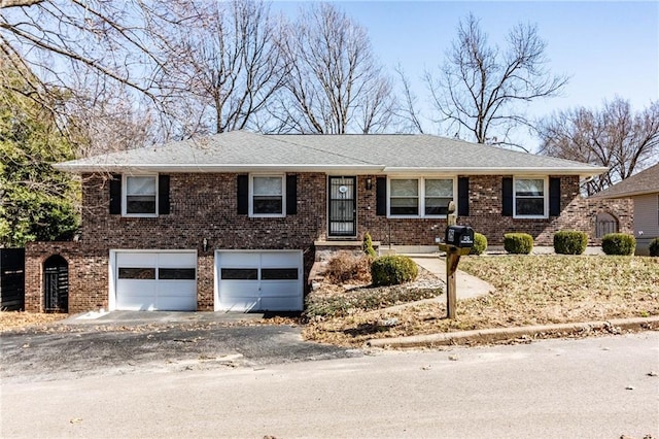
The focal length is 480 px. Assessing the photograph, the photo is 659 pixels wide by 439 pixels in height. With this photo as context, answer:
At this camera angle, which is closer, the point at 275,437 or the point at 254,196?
the point at 275,437

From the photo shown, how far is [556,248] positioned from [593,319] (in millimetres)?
9796

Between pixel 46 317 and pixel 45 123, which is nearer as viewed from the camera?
pixel 45 123

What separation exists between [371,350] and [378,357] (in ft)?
1.21

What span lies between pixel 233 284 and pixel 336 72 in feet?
71.7

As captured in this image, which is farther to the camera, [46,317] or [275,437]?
[46,317]

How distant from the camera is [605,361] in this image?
5617mm

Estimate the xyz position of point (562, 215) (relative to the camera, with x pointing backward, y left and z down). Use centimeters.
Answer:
(-1753, -855, -13)

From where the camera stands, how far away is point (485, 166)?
17047mm

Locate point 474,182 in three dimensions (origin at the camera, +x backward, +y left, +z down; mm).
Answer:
(-17547, -5306, -1341)

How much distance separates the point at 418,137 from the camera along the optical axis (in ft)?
70.6

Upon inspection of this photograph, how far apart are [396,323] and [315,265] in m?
6.20

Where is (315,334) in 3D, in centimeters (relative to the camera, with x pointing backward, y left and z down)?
(-832, 24, 200)

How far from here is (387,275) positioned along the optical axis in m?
11.5

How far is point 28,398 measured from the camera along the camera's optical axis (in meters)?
5.38

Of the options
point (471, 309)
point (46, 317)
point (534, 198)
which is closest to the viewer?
point (471, 309)

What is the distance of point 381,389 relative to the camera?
4953mm

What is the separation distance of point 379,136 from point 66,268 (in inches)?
537

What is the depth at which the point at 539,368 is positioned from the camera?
544 centimetres

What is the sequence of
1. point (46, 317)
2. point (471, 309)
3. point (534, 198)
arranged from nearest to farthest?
point (471, 309) → point (46, 317) → point (534, 198)

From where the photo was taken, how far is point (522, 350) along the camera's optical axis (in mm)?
6242

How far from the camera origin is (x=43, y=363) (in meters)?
7.64

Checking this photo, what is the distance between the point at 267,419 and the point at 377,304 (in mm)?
5919
